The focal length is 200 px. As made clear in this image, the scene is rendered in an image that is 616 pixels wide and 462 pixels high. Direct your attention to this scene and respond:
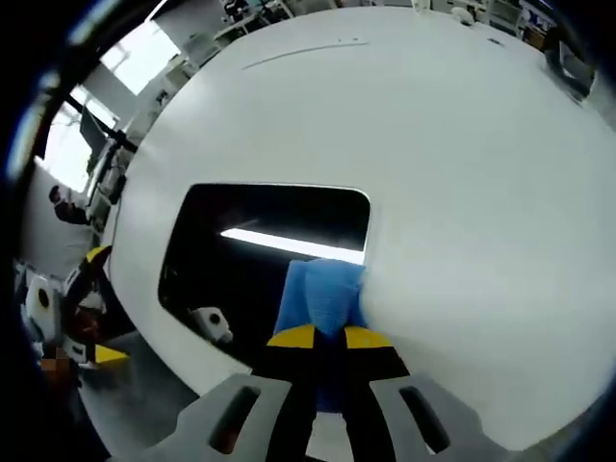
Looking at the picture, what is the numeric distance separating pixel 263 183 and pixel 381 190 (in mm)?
107

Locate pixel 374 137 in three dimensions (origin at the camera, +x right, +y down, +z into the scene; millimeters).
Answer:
(52, -92, 170)

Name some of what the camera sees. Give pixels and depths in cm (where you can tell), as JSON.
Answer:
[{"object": "mirror", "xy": [241, 261]}, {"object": "blue cleaning cloth", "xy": [322, 297], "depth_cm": 10.4}]

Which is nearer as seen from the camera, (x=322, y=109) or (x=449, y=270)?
(x=449, y=270)

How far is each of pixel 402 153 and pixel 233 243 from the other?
17.1 centimetres

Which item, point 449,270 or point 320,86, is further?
point 320,86

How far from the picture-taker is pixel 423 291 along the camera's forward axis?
0.12 meters

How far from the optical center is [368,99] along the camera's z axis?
0.19 metres

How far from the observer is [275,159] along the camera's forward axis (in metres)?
0.19

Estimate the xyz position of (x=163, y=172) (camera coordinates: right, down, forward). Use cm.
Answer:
(-29.1, -11.5, 28.1)

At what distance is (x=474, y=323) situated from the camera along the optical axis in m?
0.10

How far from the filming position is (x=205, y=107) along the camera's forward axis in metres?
0.32

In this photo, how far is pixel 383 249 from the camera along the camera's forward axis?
0.14 metres

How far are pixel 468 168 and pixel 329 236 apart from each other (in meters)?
0.14

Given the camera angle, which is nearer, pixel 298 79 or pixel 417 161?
pixel 417 161

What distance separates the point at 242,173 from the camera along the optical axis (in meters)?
0.20

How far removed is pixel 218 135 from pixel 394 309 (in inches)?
12.26

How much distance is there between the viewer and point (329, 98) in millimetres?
206
